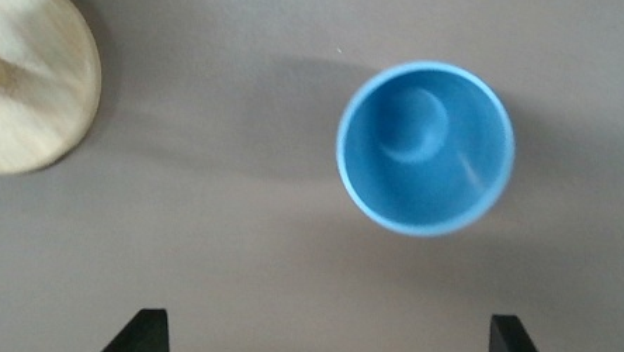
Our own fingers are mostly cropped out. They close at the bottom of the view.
1. does the gripper need to shift right to line up with the round cup located at (426, 145)
Answer in JSON.
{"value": true}
2. Would the round cup located at (426, 145) remain out ahead of the end effector after it moves 100mm forward? Answer in JSON.
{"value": true}
3. On the wrist camera, does the arm need to shift up or down to be pointed dead at the round cup located at (426, 145)? Answer in JSON.
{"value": "up"}
